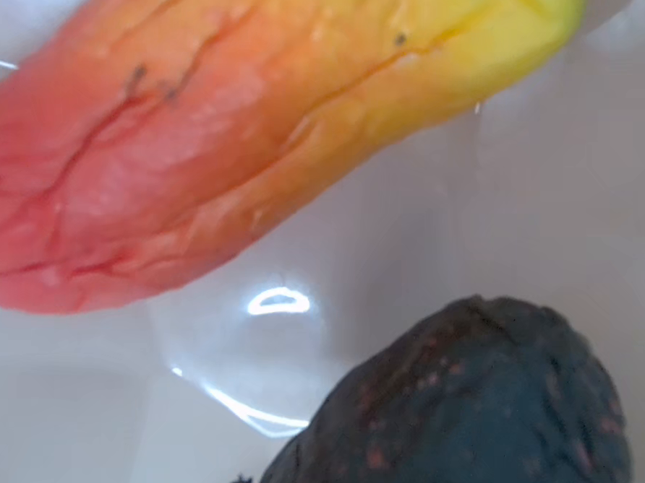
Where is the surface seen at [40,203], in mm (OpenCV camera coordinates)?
(-42, -6, 85)

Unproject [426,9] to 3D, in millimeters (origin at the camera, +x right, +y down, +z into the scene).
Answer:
(15, -30, 65)

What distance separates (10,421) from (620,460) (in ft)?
0.424

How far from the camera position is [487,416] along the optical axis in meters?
0.062

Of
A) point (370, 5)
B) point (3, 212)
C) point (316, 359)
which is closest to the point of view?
point (370, 5)

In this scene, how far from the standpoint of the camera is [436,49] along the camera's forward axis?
0.067 metres

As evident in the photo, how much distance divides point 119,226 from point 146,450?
2.90 inches

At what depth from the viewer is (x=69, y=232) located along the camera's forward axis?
0.085 meters

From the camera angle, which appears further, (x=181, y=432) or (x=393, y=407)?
(x=181, y=432)

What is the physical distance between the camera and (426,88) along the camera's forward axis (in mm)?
70

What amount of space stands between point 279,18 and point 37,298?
0.211 ft

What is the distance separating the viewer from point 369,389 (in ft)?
0.241

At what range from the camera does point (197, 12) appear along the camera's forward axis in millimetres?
68

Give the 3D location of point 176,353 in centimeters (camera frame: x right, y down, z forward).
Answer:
(-3.5, 2.6, 13.2)

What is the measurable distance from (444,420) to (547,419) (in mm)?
15

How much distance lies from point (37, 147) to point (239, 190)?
0.030 metres

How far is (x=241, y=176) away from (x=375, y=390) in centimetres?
3.6

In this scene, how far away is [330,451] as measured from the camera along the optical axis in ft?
0.231

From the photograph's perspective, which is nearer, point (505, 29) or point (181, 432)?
point (505, 29)

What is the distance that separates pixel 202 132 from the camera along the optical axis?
0.239 ft

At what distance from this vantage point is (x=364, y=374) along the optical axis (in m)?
0.078

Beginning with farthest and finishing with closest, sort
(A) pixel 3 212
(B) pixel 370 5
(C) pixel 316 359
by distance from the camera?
(C) pixel 316 359 → (A) pixel 3 212 → (B) pixel 370 5

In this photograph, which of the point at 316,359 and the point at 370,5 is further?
the point at 316,359
